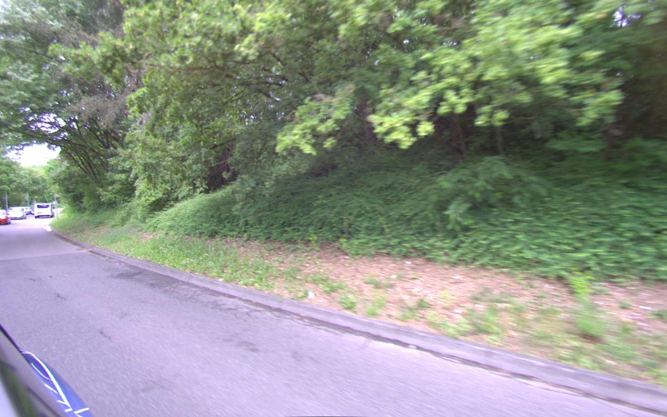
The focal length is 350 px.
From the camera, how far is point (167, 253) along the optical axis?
9339mm

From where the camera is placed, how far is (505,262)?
4888 mm

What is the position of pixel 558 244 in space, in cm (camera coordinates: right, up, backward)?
(305, -47, -460)

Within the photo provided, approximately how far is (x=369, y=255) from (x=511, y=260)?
227cm

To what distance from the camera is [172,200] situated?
13.6 meters

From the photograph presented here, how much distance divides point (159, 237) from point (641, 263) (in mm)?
12263

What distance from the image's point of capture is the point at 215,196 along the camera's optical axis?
43.1 feet

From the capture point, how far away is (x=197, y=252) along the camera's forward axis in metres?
8.85

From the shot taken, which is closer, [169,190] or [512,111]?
[512,111]

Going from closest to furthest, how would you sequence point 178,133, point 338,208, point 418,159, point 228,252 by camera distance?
point 338,208 < point 228,252 < point 418,159 < point 178,133

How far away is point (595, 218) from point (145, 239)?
40.9ft

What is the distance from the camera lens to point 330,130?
5.14 metres

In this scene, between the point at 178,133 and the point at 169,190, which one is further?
the point at 169,190

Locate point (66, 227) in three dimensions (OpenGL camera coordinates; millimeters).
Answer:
(-18717, -1402, -24766)

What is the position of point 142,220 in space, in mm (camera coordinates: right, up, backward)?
(-7665, -514, -14291)

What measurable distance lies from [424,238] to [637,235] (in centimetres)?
270

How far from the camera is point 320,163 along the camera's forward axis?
455 inches

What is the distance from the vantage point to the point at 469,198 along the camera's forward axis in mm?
5476

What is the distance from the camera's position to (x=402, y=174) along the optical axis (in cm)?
763

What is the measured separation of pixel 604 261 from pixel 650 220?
74cm

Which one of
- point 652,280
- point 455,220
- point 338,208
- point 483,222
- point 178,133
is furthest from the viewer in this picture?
point 178,133

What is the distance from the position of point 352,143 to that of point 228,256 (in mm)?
3936

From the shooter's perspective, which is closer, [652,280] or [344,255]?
[652,280]
